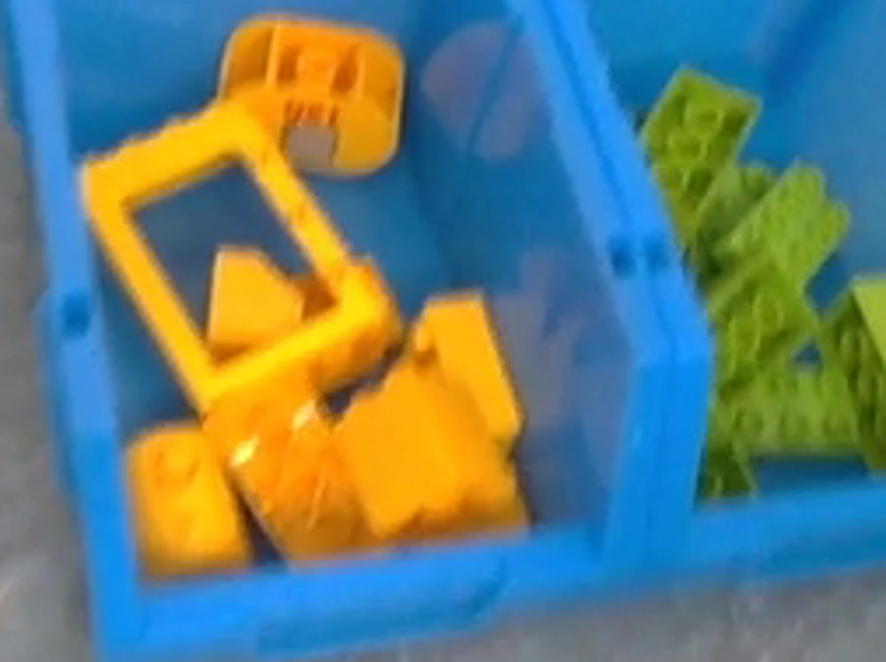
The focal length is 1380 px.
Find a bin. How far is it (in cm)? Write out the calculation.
Pixel: (351, 600)
Edges: (46, 257), (612, 178)
Apparent size = √((612 - 46)² + (257 - 178)²) = 571 px
True size ≈ 15.3 cm
Depth = focal length × true size / apparent size = 1380 × 15.3 / 571 = 37.0 cm
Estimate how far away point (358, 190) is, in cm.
49.2
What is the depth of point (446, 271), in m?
0.478
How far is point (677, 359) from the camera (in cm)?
34.9
